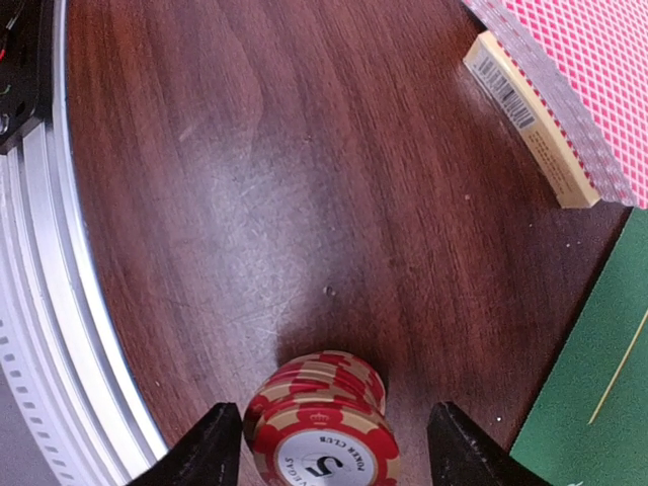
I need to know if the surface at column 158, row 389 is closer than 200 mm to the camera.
Yes

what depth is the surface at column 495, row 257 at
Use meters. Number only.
0.109

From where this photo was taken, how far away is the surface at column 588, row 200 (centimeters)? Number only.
8.5

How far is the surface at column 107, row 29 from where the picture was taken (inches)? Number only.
4.8

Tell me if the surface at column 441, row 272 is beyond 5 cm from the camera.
Yes

